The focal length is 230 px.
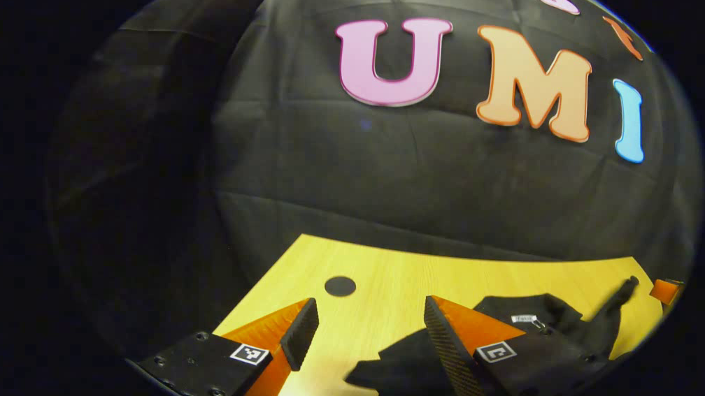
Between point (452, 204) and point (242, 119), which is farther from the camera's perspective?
point (242, 119)

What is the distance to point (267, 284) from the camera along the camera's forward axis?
327 mm

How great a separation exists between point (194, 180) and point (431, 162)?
697 mm

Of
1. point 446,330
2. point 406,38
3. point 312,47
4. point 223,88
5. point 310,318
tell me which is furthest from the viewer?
point 223,88

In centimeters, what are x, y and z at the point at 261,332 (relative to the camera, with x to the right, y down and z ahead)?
(-5.0, 7.9, 8.8)

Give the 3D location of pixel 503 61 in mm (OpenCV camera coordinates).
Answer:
(324, -347, 307)

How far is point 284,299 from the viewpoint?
11.72 inches

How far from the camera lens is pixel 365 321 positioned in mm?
266

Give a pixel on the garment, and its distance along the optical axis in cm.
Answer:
(503, 311), 23.2 cm

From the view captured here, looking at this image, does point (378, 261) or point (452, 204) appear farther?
point (452, 204)

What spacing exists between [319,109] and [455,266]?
52.5cm

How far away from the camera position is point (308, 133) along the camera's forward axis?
0.56 meters

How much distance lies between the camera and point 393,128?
0.48 metres

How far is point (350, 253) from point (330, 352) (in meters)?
0.24

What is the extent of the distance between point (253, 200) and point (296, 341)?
2.145 ft

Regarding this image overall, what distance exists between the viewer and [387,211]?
22.51 inches

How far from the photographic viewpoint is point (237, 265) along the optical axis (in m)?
0.77

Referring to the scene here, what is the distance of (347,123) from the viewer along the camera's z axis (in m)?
0.51
